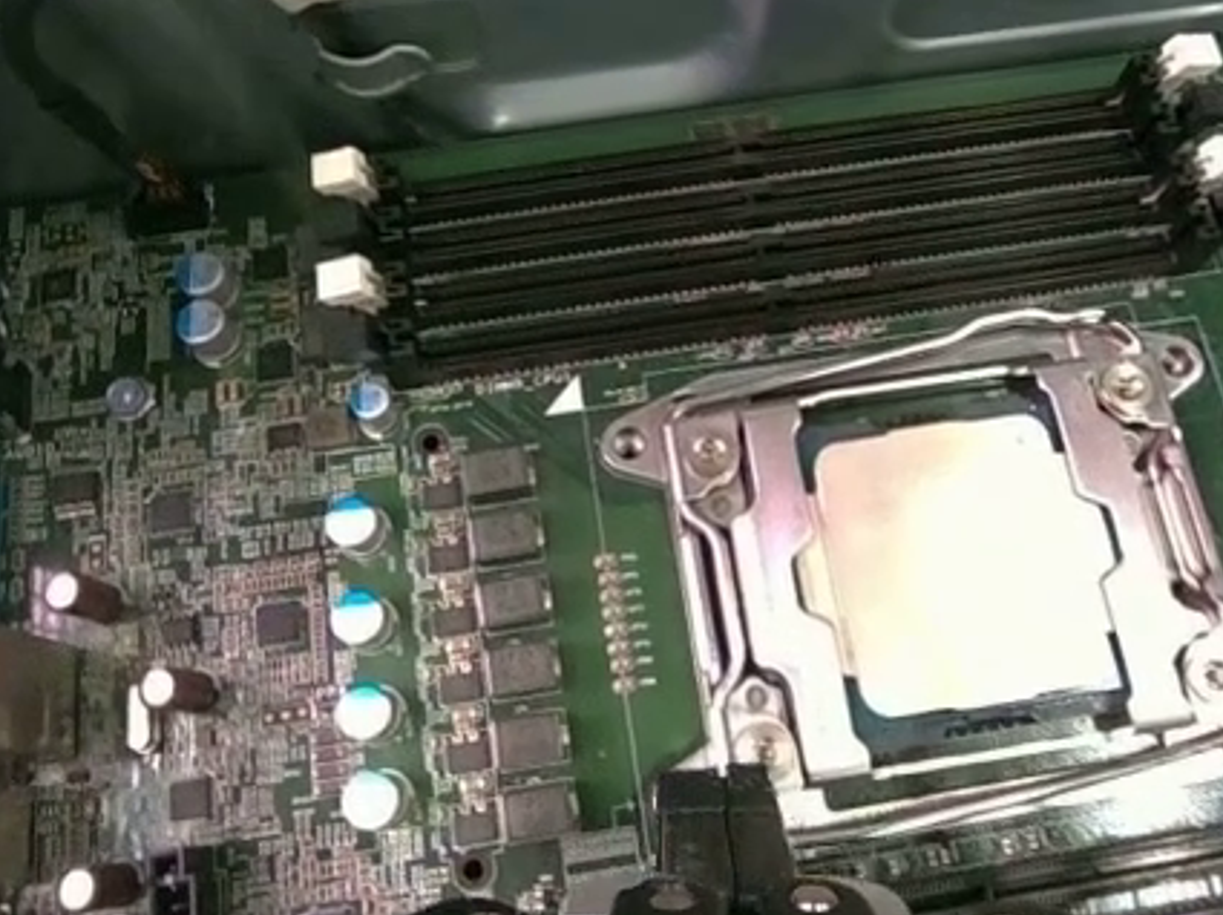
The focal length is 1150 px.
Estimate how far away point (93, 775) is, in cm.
17.0
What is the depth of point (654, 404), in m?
0.19
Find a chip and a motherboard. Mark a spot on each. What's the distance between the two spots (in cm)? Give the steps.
Chip: pixel (505, 533), depth ≈ 17.7 cm
Motherboard: pixel (1112, 562), depth ≈ 17.6 cm
Difference in the image plane ≈ 9.4 cm
Depth difference = 17.7 − 17.6 = 0.1 cm
Straight-line distance = √(difference in the image plane² + depth difference²) = √(9.4² + 0.1²) = 9.4 cm
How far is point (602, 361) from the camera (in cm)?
19.5
